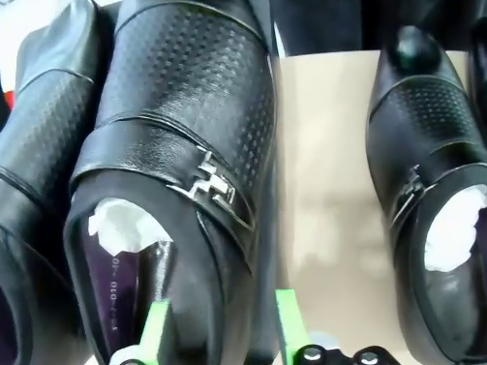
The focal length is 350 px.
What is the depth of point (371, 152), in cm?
25.5
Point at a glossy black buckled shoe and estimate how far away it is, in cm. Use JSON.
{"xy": [173, 167], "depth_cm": 12.6}
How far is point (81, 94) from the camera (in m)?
0.190
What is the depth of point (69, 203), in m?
0.189
